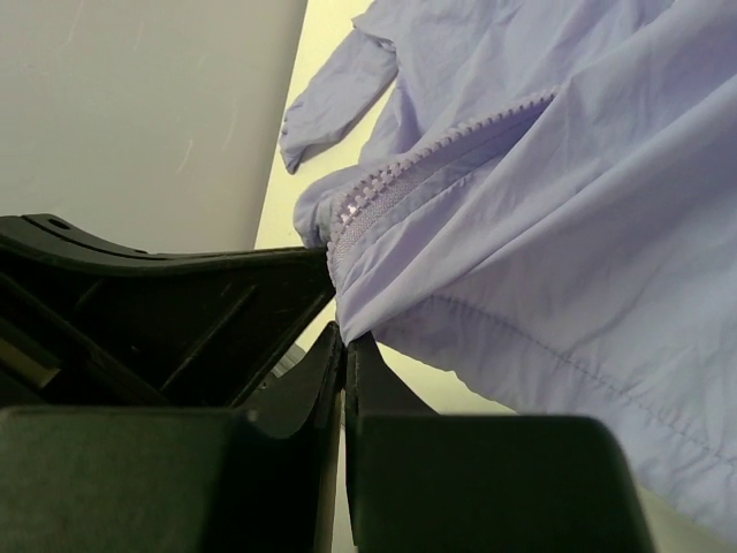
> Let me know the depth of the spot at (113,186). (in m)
0.704
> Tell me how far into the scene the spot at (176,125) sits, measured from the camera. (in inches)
28.8
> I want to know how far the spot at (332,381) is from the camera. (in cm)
9.7
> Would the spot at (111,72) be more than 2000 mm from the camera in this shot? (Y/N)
N.
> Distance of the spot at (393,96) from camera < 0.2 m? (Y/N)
N.
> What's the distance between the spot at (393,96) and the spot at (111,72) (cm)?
51.7
